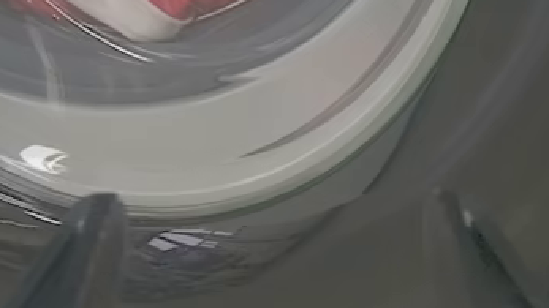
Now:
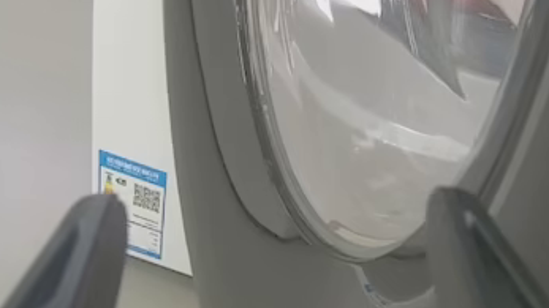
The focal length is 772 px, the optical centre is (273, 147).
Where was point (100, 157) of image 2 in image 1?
out of view
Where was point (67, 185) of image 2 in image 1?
out of view
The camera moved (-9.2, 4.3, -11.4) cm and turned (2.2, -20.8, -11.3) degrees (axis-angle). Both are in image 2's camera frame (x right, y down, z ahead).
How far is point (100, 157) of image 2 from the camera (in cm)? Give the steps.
Match in image 1: out of view, so can't triangulate
Depth by eye ≈ 70.0 cm
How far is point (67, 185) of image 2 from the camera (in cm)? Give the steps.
Match in image 1: out of view, so can't triangulate
Depth by eye ≈ 87.0 cm
